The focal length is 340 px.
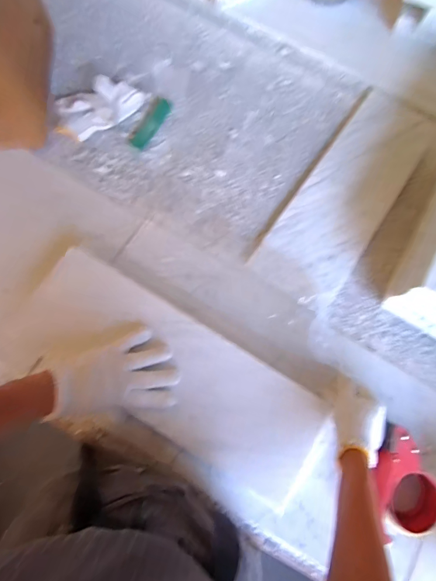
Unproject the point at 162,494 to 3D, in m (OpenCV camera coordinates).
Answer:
(-0.063, 0.238, 0.420)

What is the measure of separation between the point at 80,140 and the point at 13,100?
0.119 m

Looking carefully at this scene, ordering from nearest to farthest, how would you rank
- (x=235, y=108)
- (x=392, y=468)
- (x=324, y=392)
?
(x=392, y=468) → (x=324, y=392) → (x=235, y=108)

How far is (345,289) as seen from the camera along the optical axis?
579 millimetres

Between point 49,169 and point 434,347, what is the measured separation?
28.59 inches

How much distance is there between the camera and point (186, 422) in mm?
492

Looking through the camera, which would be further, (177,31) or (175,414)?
(177,31)

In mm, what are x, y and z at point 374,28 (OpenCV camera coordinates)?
(338, -564, 694)

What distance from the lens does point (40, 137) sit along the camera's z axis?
24.04 inches

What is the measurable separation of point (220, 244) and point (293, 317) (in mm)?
175

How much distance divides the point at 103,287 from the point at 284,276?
0.292m

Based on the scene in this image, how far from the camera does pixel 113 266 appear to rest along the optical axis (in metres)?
0.561

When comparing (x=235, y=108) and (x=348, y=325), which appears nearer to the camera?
(x=348, y=325)

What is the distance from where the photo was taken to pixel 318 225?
59.0 cm

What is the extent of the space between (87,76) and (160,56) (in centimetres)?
14.9

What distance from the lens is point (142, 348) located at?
0.494m

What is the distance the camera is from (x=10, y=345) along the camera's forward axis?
0.542 meters

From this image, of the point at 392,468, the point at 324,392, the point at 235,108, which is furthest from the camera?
the point at 235,108

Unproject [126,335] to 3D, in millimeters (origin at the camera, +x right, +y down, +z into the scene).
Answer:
(-126, 62, 489)

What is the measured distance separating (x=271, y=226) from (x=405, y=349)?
0.306 metres

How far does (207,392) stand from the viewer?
50.0 centimetres

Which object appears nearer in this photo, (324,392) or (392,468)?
(392,468)

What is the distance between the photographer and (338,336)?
0.563 m
